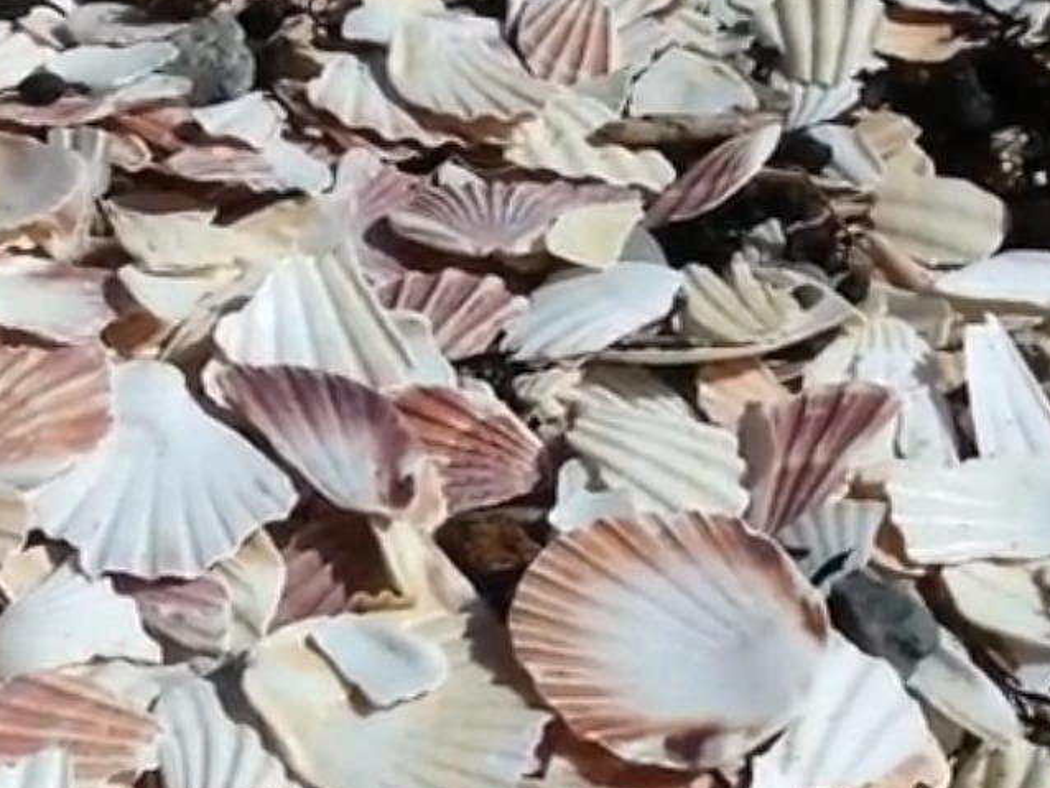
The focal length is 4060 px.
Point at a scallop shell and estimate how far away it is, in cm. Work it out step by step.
Location: (670, 637)
Endpoints: (512, 612), (817, 657)
Size in the image = √((817 − 512)² + (657 − 612)²) = 308 px
Real size ≈ 10.4 cm
Distance = focal length × real size / size in the image = 4060 × 10.4 / 308 = 137.1 cm
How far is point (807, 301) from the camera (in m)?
1.531
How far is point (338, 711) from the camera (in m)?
1.345
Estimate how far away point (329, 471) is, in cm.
140.6
